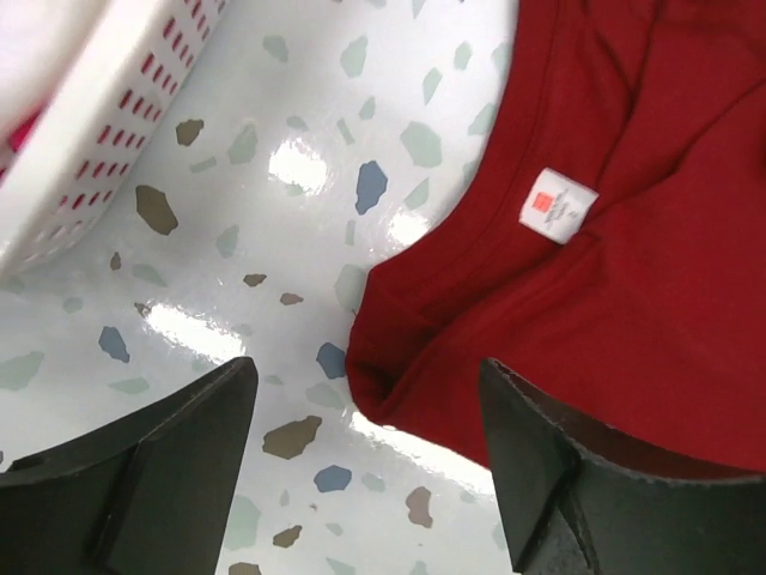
Q1. Compute the position of the small white rectangular label relative to the camera in m. Axis convention: x right, y down, z forward.
A1. 0.071, -0.037, 0.198

